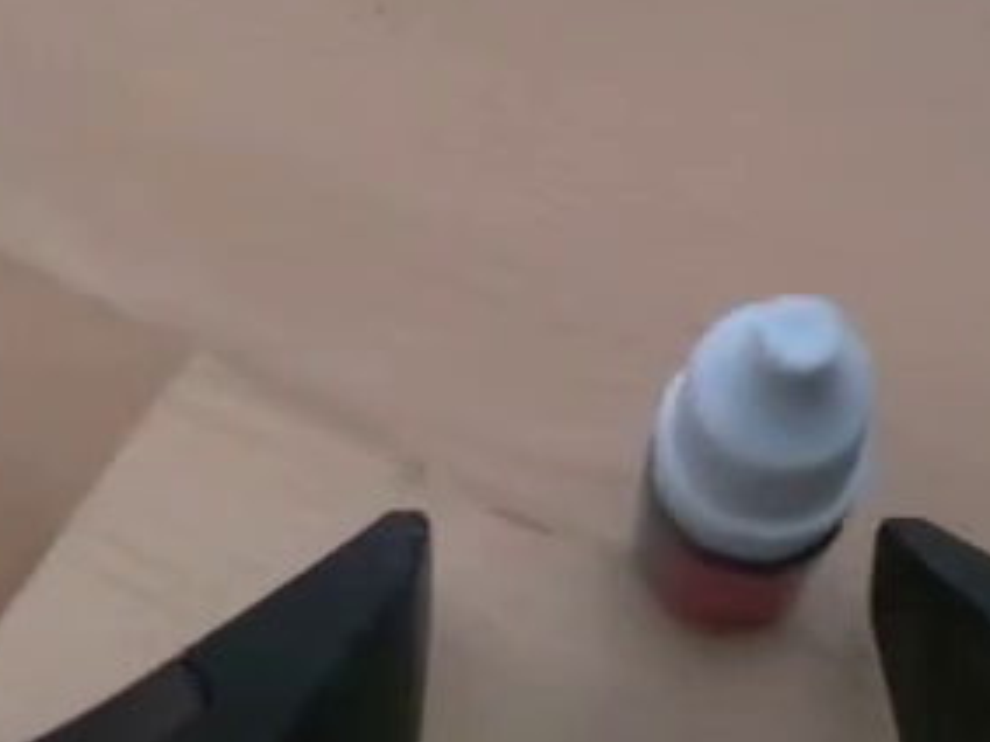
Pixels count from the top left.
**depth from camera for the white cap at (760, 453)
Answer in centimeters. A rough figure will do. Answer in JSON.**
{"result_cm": 9}

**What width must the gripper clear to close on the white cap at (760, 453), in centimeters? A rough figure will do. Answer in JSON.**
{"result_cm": 2}

